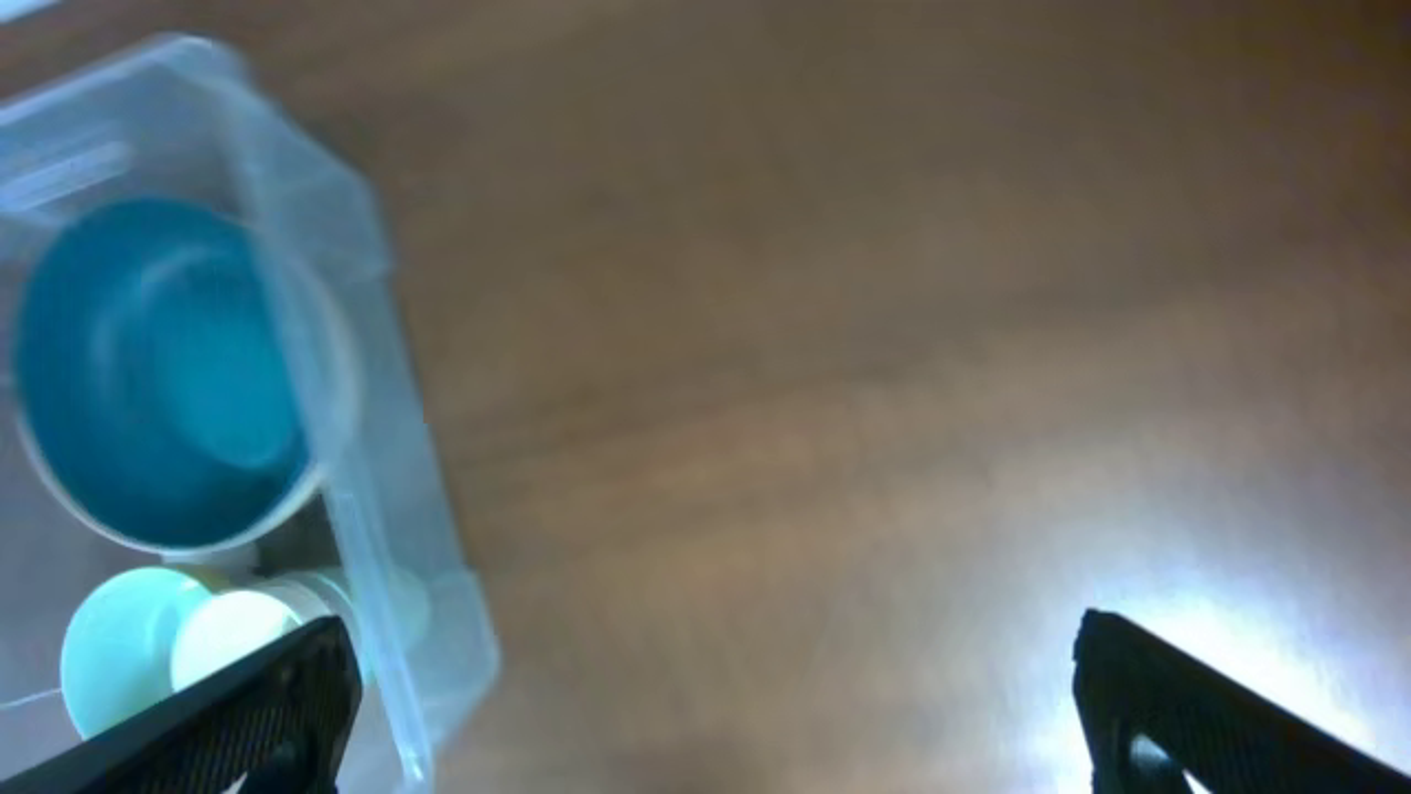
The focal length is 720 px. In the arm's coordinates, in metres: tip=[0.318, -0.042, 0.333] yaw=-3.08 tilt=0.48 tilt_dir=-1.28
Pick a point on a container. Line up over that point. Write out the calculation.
Container: at (159, 124)
Going straight down, the gripper lands at: (770, 476)
Error right in the image ~ -0.318 m
Error up in the image ~ 0.188 m
Image right, in the arm's axes = (cos(yaw), sin(yaw)) = (cos(-3.08), sin(-3.08)) = (-0.998, -0.062)
Image up, in the arm's axes = (-sin(yaw), cos(yaw)) = (0.062, -0.998)
Move = error right * image right + error up * image up = -0.318 * (-0.998, -0.062) + 0.188 * (0.062, -0.998) = (0.329, -0.168) m
New position = tip + move = (0.318, -0.042) + (0.329, -0.168) = (0.647, -0.210) m
Length of the move = sqrt(0.329**2 + (-0.168)**2) = 0.369 m
Lined up to begin with (within 0.02 m)? 0.369 >= 0.02, so no
